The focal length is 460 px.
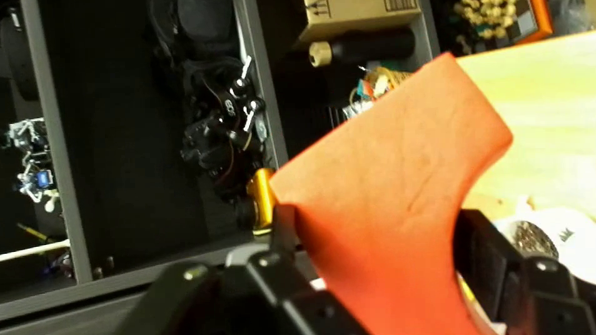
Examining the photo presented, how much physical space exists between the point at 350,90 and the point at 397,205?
119.9 centimetres

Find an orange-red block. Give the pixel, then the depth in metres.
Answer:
(388, 158), 0.152 metres

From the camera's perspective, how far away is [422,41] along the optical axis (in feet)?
3.685

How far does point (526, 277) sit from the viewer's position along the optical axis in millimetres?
116

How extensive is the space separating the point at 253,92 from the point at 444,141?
36.60 inches

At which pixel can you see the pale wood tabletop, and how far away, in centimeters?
(576, 95), 41.8 centimeters

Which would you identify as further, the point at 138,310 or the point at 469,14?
the point at 469,14

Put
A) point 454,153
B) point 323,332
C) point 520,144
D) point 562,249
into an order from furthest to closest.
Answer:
point 520,144, point 562,249, point 454,153, point 323,332

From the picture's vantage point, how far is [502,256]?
13.0 centimetres

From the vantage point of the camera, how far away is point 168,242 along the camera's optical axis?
1.212 meters

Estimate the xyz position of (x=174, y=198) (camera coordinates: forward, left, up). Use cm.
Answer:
(124.1, 33.5, -8.5)

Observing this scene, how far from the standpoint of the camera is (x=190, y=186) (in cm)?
125.9

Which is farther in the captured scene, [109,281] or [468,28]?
[468,28]

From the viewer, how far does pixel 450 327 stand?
0.146 m

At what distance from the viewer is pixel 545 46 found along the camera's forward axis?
17.42 inches

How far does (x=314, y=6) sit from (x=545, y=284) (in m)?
0.984

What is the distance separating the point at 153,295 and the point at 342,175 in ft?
0.243

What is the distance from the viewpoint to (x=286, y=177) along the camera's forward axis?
156 mm

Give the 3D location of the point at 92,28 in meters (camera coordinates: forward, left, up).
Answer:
(1.255, 0.556, 0.377)
